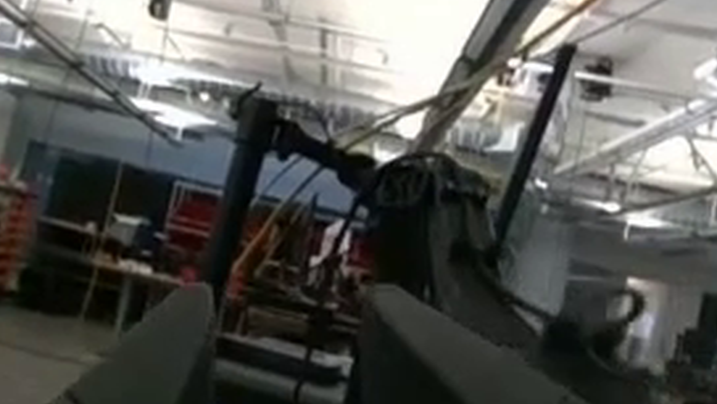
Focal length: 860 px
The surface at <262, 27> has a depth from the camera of 541.3 cm.
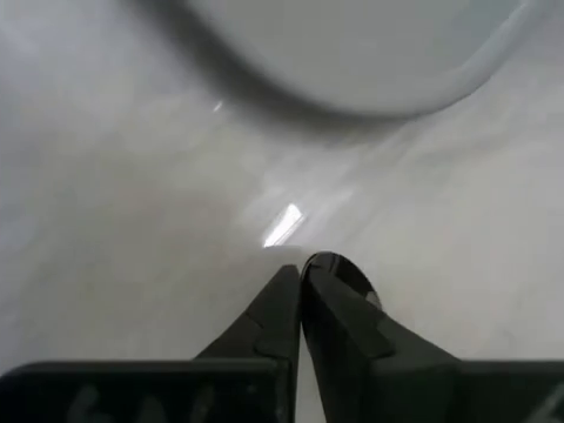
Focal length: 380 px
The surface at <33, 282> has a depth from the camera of 10.8 cm.
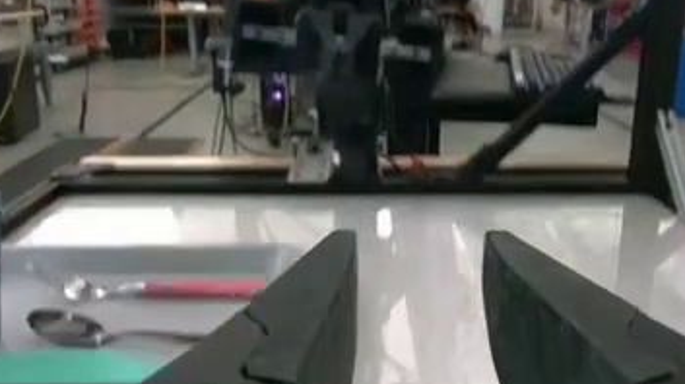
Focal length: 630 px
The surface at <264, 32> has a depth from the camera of 55.2 cm.
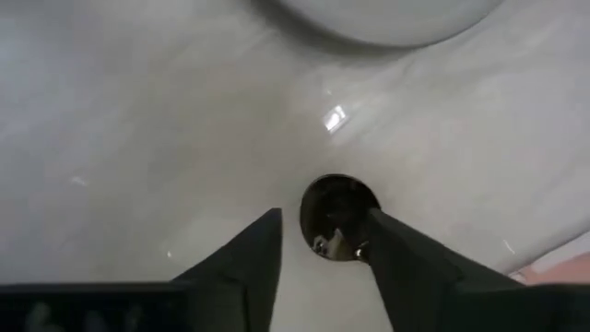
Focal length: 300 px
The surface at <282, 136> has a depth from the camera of 13.4 cm.
